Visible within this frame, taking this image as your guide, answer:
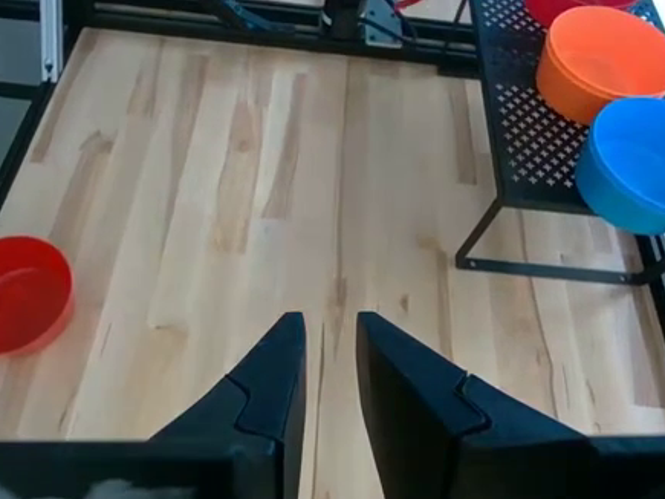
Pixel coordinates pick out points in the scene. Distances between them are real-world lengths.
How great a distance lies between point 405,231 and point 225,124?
0.846 feet

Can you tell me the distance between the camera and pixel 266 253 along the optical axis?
21.05 inches

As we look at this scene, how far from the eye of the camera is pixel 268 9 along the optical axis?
70.1 centimetres

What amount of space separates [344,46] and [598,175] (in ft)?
1.34

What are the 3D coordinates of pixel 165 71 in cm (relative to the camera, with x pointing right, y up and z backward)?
(-22.2, 23.7, -64.6)

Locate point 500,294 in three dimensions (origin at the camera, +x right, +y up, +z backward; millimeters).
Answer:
(179, -48, -548)

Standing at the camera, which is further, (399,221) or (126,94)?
(126,94)

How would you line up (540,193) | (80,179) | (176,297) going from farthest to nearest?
(80,179) → (176,297) → (540,193)

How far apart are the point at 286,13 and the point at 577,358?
0.57m

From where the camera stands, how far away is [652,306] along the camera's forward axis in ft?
1.85

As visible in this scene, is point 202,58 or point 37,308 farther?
point 202,58

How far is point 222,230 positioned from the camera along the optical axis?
54.1 cm

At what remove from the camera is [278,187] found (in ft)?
1.90

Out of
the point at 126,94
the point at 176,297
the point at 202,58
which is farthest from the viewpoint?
the point at 202,58

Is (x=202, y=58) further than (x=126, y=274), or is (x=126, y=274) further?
(x=202, y=58)

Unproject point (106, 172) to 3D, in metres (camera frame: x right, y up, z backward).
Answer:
(-0.262, 0.090, -0.558)

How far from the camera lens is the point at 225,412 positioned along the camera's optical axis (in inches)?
2.48

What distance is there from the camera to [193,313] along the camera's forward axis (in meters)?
0.49

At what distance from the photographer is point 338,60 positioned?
0.70 m

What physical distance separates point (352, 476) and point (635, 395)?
297 millimetres

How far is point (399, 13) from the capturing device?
69.4 centimetres

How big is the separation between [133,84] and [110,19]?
120 mm

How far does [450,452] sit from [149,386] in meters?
0.44
